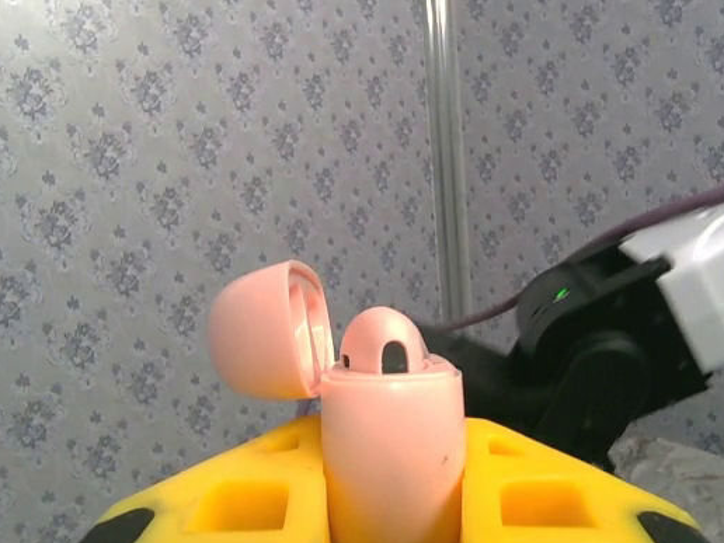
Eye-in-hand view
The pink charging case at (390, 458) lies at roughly 0.07 m from the camera.
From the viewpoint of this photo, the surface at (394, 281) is 0.91 m away.
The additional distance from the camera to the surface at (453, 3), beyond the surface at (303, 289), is 0.78 m.
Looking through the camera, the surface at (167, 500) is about 0.07 m away.
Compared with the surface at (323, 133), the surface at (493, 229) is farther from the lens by 0.14 m.
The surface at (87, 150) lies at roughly 0.58 m from the camera.
